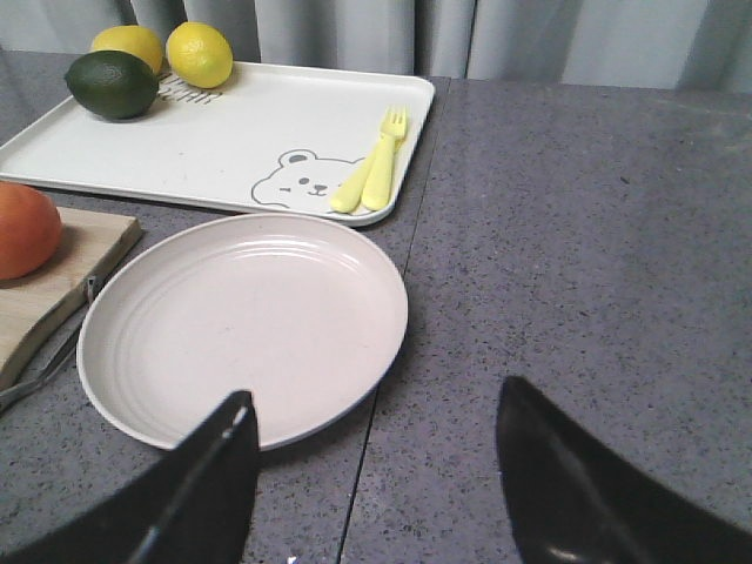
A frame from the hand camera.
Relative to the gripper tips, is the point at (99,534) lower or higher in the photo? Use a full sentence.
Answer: The point at (99,534) is lower in the photo.
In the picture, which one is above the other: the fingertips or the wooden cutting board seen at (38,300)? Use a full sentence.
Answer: The wooden cutting board seen at (38,300) appears above the fingertips in the picture.
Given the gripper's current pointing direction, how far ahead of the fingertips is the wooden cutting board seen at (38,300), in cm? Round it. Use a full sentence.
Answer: Moving straight along its axis, the tool tip reaches the level of the wooden cutting board seen at (38,300) after 25 centimeters.
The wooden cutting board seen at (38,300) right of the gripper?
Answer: nope
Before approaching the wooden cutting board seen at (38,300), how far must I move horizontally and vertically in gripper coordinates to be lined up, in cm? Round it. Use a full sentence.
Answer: To line the gripper up with the wooden cutting board seen at (38,300) in its own frame, it should move 22 centimeters left and 8 centimeters down.
